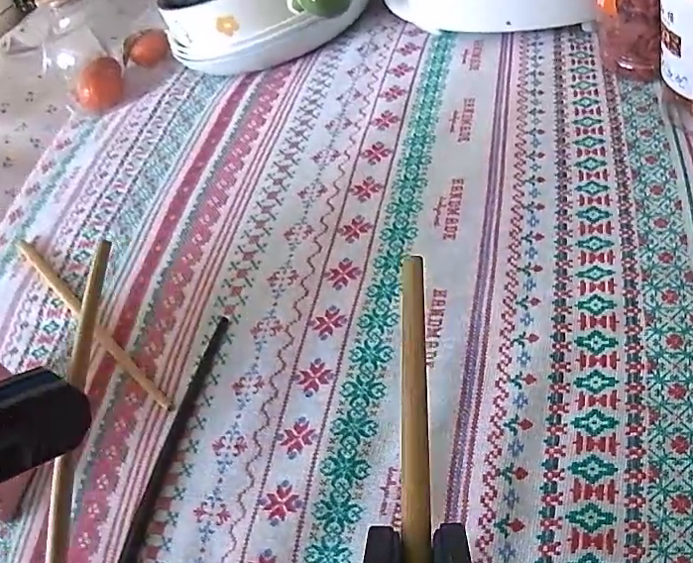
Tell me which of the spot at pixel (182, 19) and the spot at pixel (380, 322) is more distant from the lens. The spot at pixel (182, 19)
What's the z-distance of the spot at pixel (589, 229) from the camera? 262 mm
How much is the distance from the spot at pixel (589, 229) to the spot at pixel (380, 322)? 104 mm
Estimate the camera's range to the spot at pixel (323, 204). 327 mm
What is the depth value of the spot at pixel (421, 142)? 335 mm
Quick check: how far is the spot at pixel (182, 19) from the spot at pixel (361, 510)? 366 mm
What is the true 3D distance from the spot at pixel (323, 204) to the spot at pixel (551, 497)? 196 mm
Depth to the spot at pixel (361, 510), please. 211 mm
